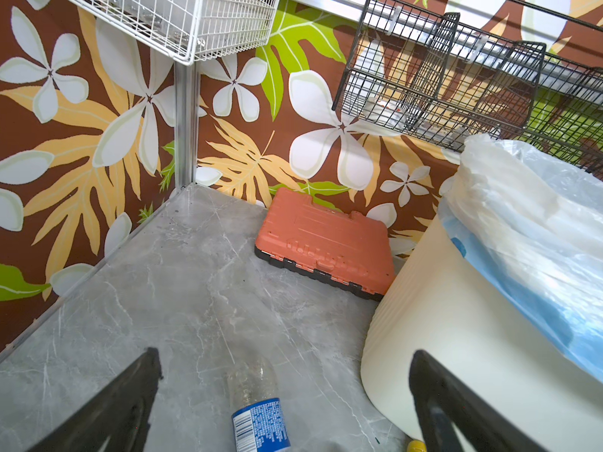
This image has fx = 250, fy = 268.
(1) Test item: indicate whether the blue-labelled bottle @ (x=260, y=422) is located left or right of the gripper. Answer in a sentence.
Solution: With the gripper as reference, the blue-labelled bottle @ (x=260, y=422) sits to the left.
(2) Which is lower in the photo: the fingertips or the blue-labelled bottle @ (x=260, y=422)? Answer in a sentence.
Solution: The blue-labelled bottle @ (x=260, y=422) is lower in the photo.
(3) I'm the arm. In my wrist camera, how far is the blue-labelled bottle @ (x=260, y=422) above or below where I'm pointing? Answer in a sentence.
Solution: On the wrist cam picture, the blue-labelled bottle @ (x=260, y=422) is away from where the fingers aim, vertically, by 19.6 centimetres down.
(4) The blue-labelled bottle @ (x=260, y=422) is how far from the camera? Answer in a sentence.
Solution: The camera is separated from the blue-labelled bottle @ (x=260, y=422) by 25.7 centimetres.
